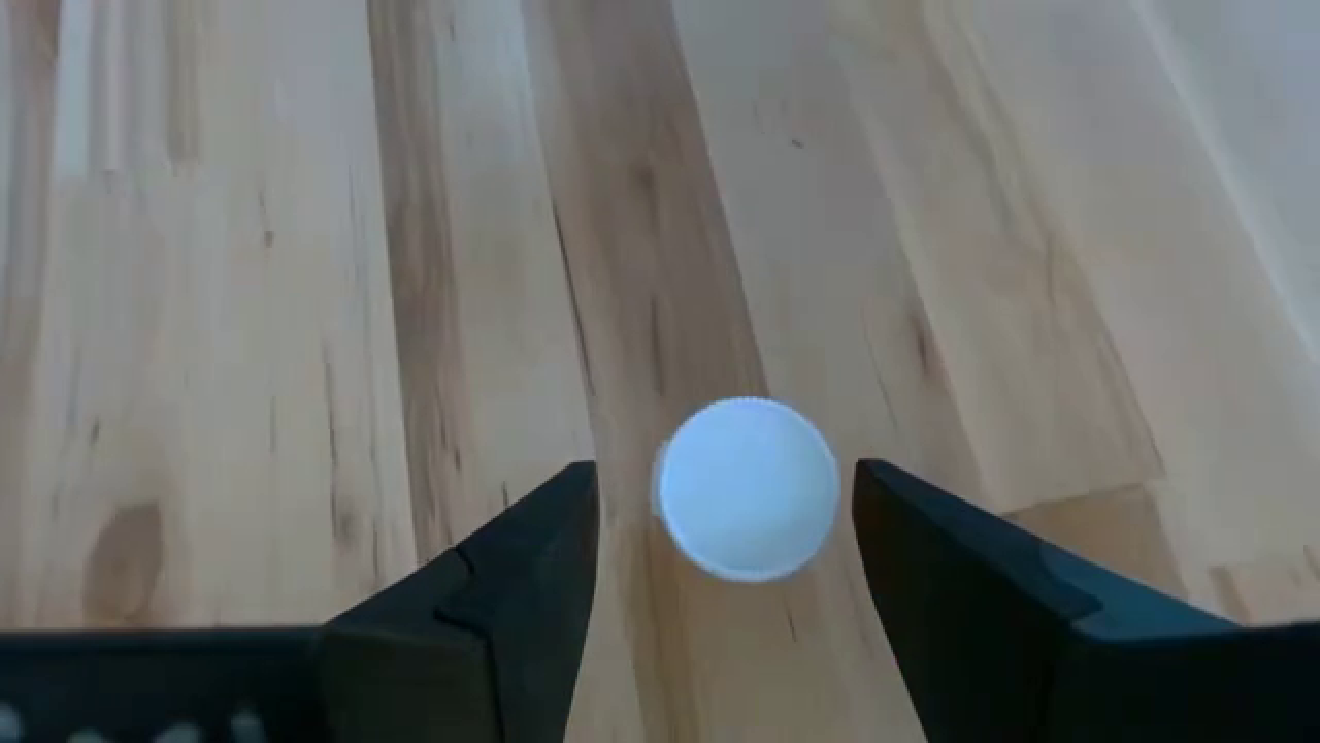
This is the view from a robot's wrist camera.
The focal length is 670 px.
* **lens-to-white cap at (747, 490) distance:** 4 in.
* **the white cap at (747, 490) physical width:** 1 in.
